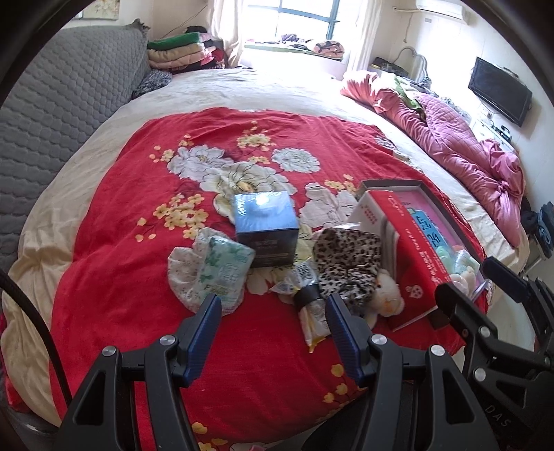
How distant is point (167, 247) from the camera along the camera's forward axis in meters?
0.268

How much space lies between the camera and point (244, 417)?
168mm

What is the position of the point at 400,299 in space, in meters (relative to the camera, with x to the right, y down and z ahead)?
(0.151, 0.068, 0.217)

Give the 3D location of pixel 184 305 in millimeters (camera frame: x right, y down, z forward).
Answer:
(-109, 75, 230)

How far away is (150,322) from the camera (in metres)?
0.209

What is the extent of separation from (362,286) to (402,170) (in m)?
0.453

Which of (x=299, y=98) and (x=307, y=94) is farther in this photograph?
(x=307, y=94)

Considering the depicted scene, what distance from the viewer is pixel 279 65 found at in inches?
81.58

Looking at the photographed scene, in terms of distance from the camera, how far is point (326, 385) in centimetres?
20.1

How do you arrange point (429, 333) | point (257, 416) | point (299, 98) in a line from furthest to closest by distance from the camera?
1. point (299, 98)
2. point (429, 333)
3. point (257, 416)

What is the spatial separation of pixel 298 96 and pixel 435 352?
41.93 inches

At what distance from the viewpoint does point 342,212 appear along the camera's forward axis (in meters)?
0.357

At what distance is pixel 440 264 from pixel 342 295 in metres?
0.148

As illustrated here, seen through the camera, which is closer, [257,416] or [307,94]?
[257,416]

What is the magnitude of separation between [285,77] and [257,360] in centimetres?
159.6

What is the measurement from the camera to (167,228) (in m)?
0.292

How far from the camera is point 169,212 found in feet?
1.017

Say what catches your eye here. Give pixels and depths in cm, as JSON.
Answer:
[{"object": "dark blue box", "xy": [264, 226], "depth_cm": 24.7}, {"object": "white plush toy", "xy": [387, 298], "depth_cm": 21.1}, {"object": "green-and-white soft pack", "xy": [221, 267], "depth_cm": 21.5}, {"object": "leopard-print cloth", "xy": [346, 263], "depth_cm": 25.1}, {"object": "yellow packet", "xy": [311, 322], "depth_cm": 22.2}, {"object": "red flowered blanket", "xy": [172, 312], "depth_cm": 22.3}]
